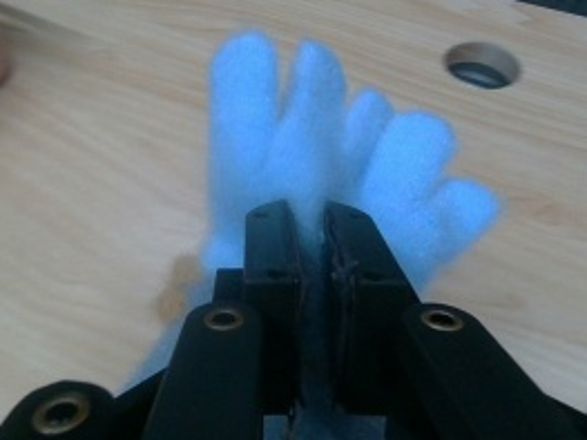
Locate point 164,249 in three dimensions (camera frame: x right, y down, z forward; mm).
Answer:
(-68, 15, 250)

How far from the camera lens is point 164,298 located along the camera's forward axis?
0.769ft

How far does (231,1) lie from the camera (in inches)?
15.02

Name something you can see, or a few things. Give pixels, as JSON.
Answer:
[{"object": "fluffy light-blue glove", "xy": [342, 146]}]

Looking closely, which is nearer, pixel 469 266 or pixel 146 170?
pixel 469 266

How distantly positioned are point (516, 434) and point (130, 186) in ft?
0.83

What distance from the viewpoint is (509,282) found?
244 millimetres

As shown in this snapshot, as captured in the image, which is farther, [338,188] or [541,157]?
[541,157]

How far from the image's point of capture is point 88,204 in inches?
10.45

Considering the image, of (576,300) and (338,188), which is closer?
(338,188)

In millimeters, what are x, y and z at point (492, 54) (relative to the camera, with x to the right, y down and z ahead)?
(136, -114, 345)

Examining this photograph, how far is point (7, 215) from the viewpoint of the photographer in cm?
26.0

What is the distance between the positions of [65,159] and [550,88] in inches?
12.18

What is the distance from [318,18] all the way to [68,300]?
0.27m

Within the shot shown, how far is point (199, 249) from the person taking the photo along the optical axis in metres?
0.25

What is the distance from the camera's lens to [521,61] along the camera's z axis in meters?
0.34

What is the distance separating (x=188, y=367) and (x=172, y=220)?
207mm

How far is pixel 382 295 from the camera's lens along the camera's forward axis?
77mm
